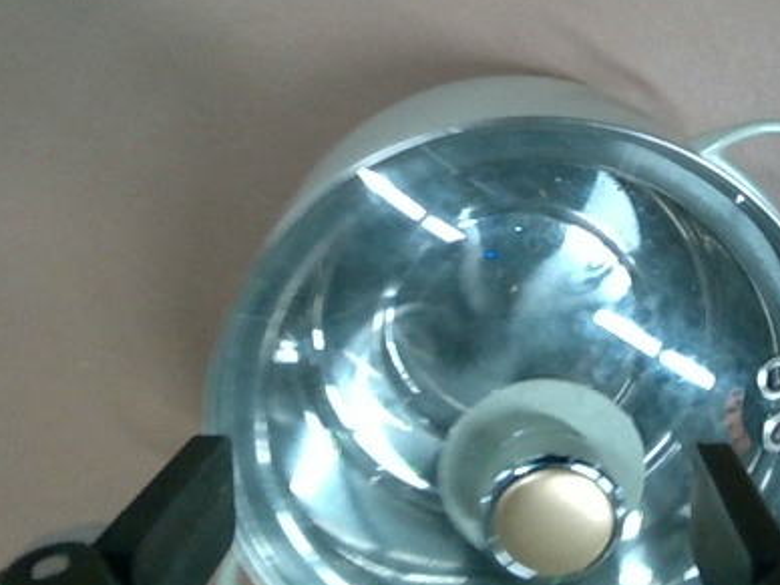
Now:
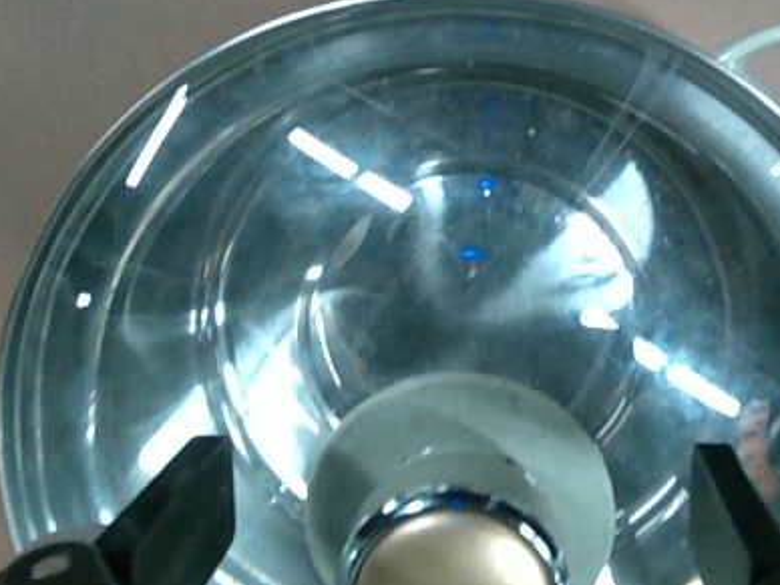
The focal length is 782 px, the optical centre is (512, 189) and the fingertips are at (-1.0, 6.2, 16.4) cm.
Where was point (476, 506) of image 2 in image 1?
[561, 465]
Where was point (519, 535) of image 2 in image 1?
[591, 481]
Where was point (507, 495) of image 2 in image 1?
[580, 456]
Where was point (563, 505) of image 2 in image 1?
[614, 461]
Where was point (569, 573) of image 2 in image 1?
[624, 502]
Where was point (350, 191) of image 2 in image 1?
[418, 232]
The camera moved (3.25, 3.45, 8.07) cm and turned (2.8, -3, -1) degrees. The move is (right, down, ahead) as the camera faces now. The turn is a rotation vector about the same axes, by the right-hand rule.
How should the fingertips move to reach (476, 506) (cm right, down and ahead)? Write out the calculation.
Match in image 1: (561, 465)
Lens distortion: small
Corrected for the turn = (561, 465) rotated by (-2.8, 3, 1) degrees = (598, 511)
Shift in x = 598 - 476 = 122 px
Pixels from centre = 598 - 512 = 86 px
Depth = (focal length × move right - pixels from centre × move ahead) / shift = (782 × 3.25 - 86 × 8.07) / 122 = (2541.5 - 694.02) / 122 = 1847.48 / 122 = 15.1 cm
Right of the camera = (x - centre x) × depth / focal length = (476 - 512) × 15.1 / 782 = -0.7 cm
Down from the camera = (y - centre y) × depth / focal length = (506 - 189) × 15.1 / 782 = 6.1 cm
Offset = (right, down, depth) - fingertips = (-0.7, 6.1, 15.1) - (-1.0, 6.2, 16.4) = (0.3, -0.1, -1.3) cm
Between the fingers? yes
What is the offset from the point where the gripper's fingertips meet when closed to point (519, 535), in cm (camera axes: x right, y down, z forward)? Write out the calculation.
Match in image 1: (591, 481)
Lens distortion: small
Corrected for the turn = (591, 481) rotated by (-2.8, 3, 1) degrees = (629, 529)
Shift in x = 629 - 519 = 110 px
Pixels from centre = 629 - 512 = 117 px
Depth = (focal length × move right - pixels from centre × move ahead) / shift = (782 × 3.25 - 117 × 8.07) / 110 = (2541.5 - 944.19) / 110 = 1597.31 / 110 = 14.5 cm
Right of the camera = (x - centre x) × depth / focal length = (519 - 512) × 14.5 / 782 = 0.1 cm
Down from the camera = (y - centre y) × depth / focal length = (535 - 189) × 14.5 / 782 = 6.4 cm
Offset = (right, down, depth) - fingertips = (0.1, 6.4, 14.5) - (-1.0, 6.2, 16.4) = (1.1, 0.2, -1.9) cm
Between the fingers? yes
